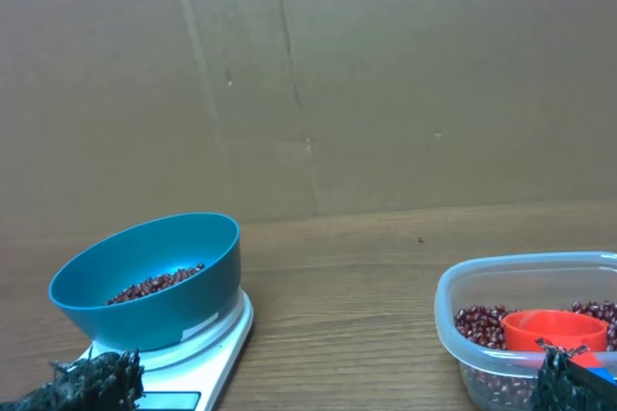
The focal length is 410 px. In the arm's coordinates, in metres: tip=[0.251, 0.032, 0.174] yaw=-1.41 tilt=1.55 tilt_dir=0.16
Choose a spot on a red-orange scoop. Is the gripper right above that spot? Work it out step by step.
Red-orange scoop: at (568, 329)
Going straight down, the gripper lands: below the image
Error right in the image ≈ 0.139 m
Error up in the image ≈ 0.154 m
Image right, in the arm's axes = (cos(yaw), sin(yaw)) = (cos(-1.41), sin(-1.41)) = (0.160, -0.987)
Image up, in the arm's axes = (-sin(yaw), cos(yaw)) = (0.987, 0.160)
Move = error right · image right + error up · image up = 0.139 · (0.160, -0.987) + 0.154 · (0.987, 0.160) = (0.174, -0.113) m
Goal = tip + move = (0.251, 0.032) + (0.174, -0.113) = (0.425, -0.081) m
Distance to move = √(0.174² + (-0.113)²) = 0.207 m
Lined up (within 0.02 m)? 0.207 ≥ 0.02, so no
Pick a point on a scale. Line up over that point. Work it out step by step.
Scale: at (187, 367)
Going straight down, the gripper lands: below the image
Error right in the image ≈ -0.156 m
Error up in the image ≈ 0.187 m
Image right, in the arm's axes = (cos(yaw), sin(yaw)) = (cos(-1.41), sin(-1.41)) = (0.160, -0.987)
Image up, in the arm's axes = (-sin(yaw), cos(yaw)) = (0.987, 0.160)
Move = error right · image right + error up · image up = -0.156 · (0.160, -0.987) + 0.187 · (0.987, 0.160) = (0.160, 0.184) m
Goal = tip + move = (0.251, 0.032) + (0.160, 0.184) = (0.411, 0.216) m
Distance to move = √(0.160² + 0.184²) = 0.244 m
Lined up before moving (within 0.02 m)? 0.244 ≥ 0.02, so no
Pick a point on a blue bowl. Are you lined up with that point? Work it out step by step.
Blue bowl: at (182, 240)
Going straight down, the gripper lands: below the image
Error right in the image ≈ -0.194 m
Error up in the image ≈ 0.328 m
Image right, in the arm's axes = (cos(yaw), sin(yaw)) = (cos(-1.41), sin(-1.41)) = (0.160, -0.987)
Image up, in the arm's axes = (-sin(yaw), cos(yaw)) = (0.987, 0.160)
Move = error right · image right + error up · image up = -0.194 · (0.160, -0.987) + 0.328 · (0.987, 0.160) = (0.293, 0.244) m
Goal = tip + move = (0.251, 0.032) + (0.293, 0.244) = (0.544, 0.276) m
Distance to move = √(0.293² + 0.244²) = 0.381 m
Lined up (within 0.02 m)? 0.381 ≥ 0.02, so no
